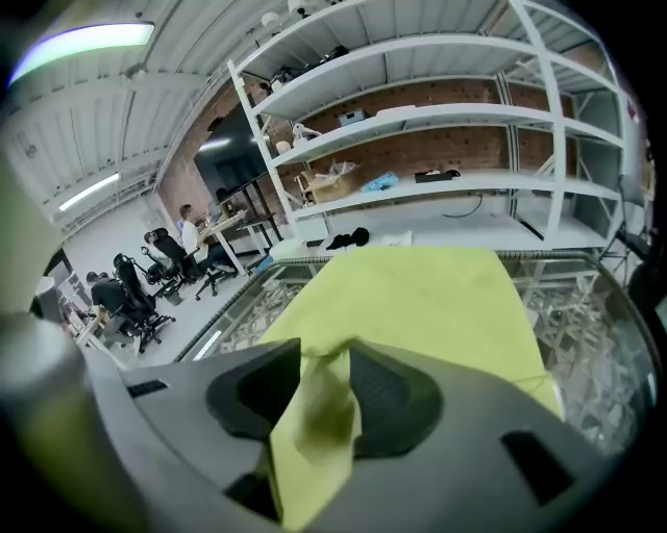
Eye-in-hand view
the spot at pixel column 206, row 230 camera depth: 164 centimeters
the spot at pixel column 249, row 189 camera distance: 187 centimeters
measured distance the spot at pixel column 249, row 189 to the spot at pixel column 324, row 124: 125 centimeters
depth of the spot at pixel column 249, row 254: 272 centimeters
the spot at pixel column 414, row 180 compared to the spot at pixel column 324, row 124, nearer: The spot at pixel column 414, row 180
